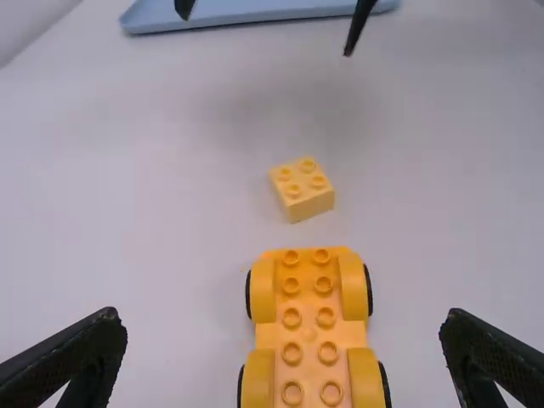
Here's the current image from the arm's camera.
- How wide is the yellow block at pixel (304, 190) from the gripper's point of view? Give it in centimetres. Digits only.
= 3.2
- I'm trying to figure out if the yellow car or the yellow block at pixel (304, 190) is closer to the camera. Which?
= yellow car
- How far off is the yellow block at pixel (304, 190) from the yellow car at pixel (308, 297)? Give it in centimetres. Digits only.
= 7.1
